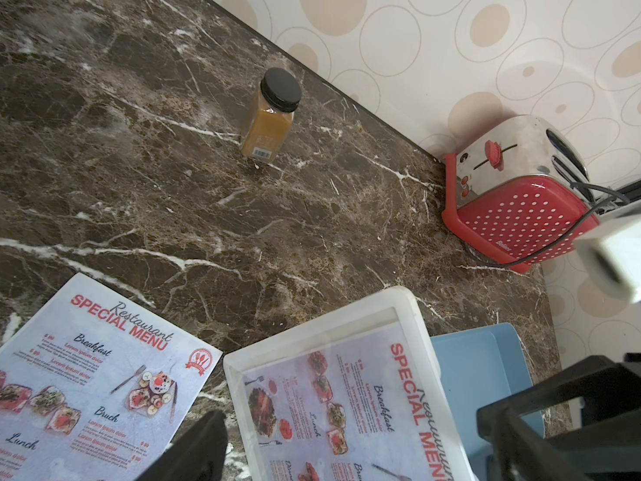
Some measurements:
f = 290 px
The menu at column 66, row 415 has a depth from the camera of 23 cm.
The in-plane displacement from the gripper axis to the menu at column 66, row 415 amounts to 23 cm to the left and 11 cm down.
